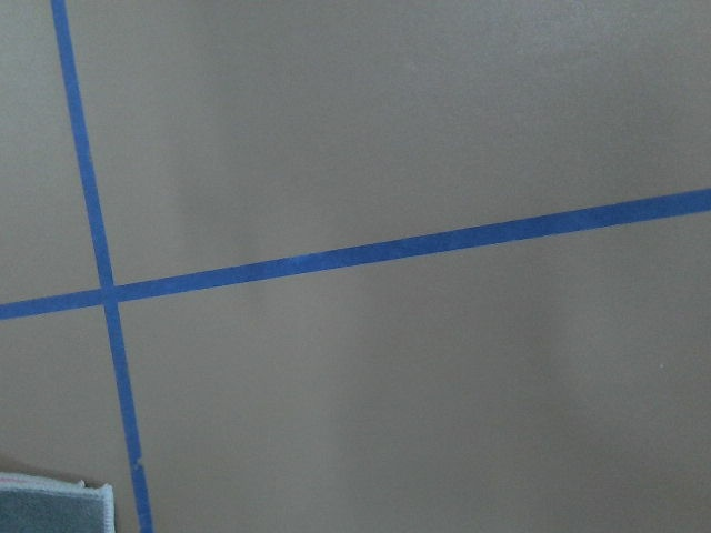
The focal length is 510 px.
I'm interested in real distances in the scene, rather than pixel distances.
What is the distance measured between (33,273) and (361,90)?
0.23 meters

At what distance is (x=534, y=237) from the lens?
254 mm

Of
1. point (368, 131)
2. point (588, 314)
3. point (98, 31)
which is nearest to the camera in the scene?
point (588, 314)

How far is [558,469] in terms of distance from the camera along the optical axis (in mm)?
256

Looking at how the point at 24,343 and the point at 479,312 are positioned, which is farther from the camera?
the point at 24,343

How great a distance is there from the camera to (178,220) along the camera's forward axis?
0.975 feet

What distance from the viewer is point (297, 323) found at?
28.3cm

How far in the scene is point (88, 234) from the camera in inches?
12.27

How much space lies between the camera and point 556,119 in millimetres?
249

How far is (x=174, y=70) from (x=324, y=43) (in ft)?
0.29

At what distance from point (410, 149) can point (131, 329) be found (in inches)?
7.62

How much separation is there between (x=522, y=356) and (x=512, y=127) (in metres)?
0.11

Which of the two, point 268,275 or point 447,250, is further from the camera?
point 268,275

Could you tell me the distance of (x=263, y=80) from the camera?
0.28m

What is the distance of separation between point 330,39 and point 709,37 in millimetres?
179

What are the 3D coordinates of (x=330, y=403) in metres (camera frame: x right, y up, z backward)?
(-0.013, -0.075, -0.281)

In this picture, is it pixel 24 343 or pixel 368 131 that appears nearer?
pixel 368 131

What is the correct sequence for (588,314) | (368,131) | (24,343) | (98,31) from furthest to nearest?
(24,343), (98,31), (368,131), (588,314)

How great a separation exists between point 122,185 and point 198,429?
0.491ft

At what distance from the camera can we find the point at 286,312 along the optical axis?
285 mm

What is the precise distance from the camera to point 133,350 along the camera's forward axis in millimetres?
307

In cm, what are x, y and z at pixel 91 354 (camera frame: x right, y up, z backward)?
(-16.0, -5.4, -31.3)

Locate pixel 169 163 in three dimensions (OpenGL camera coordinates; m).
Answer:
(-0.106, 0.059, -0.297)
